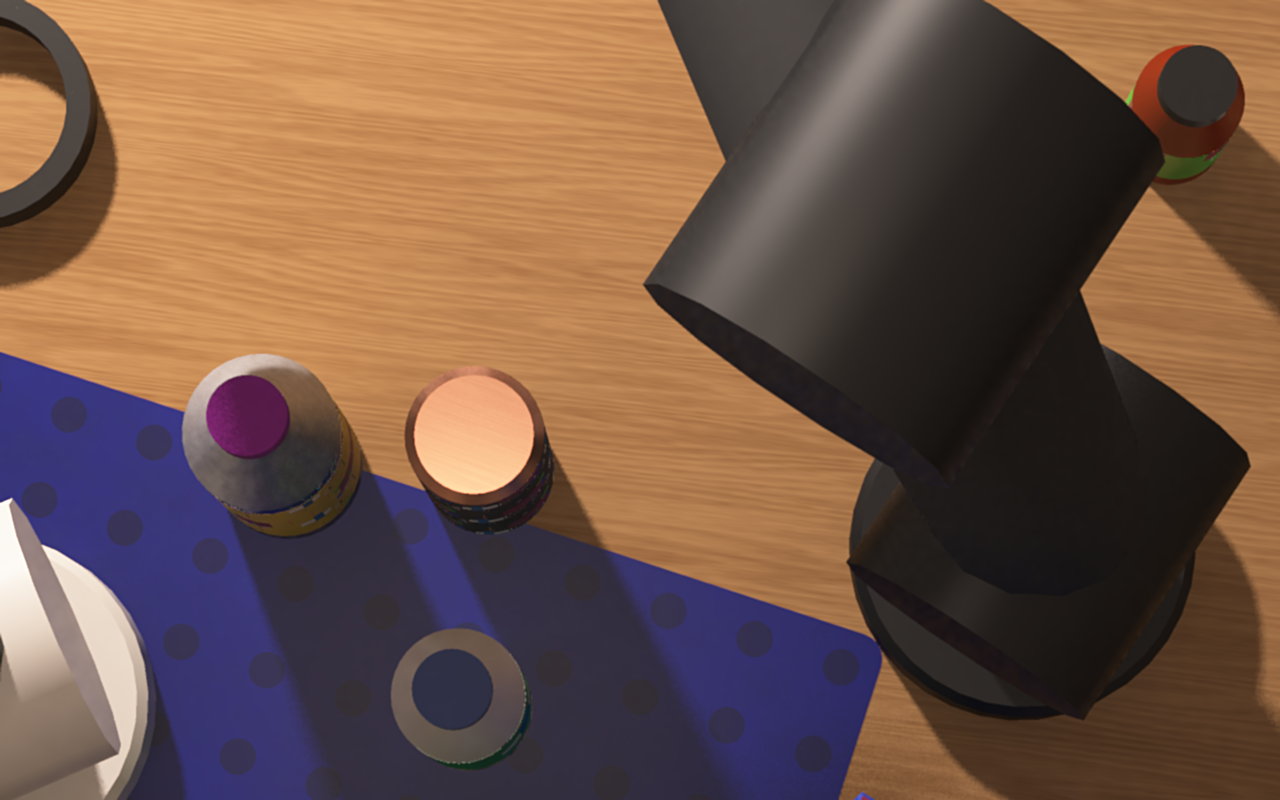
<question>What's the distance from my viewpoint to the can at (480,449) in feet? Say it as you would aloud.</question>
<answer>Six feet.</answer>
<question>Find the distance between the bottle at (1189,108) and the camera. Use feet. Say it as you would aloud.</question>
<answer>Six feet.</answer>
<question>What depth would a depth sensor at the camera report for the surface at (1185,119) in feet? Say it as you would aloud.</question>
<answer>Six feet.</answer>
